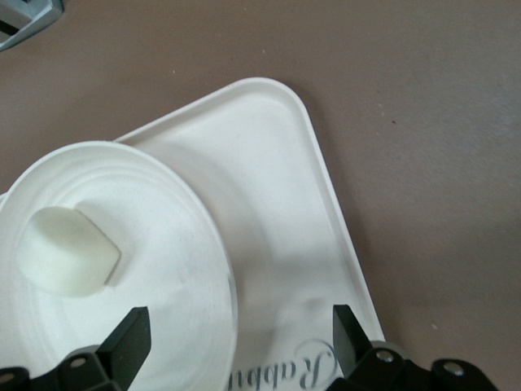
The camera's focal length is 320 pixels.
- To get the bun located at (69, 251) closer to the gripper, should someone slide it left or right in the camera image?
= right
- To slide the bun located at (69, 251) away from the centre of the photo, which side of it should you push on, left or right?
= right
